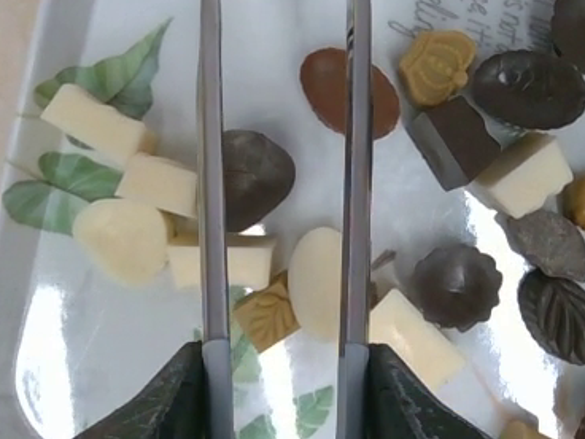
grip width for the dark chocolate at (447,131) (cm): 2.3
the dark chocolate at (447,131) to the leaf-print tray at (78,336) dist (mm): 156
